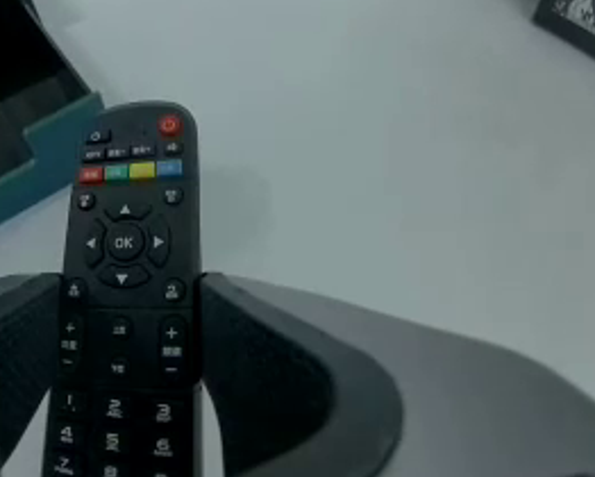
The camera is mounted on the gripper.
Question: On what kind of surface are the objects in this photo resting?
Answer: The objects are resting on a plain, smooth, pale surface that resembles a tabletop.

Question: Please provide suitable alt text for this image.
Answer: A black remote control with coloured buttons lies on a pale surface between the dark fingers of a gripper.

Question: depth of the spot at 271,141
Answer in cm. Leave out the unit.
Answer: 19.6

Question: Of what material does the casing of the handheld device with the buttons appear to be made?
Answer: The casing appears to be made of plastic.

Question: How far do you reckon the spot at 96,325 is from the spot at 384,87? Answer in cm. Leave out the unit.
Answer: 21.7

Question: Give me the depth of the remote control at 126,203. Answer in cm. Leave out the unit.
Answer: 10.1

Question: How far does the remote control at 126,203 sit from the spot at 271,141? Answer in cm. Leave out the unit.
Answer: 11.2

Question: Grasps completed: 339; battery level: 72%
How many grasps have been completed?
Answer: 339 grasps

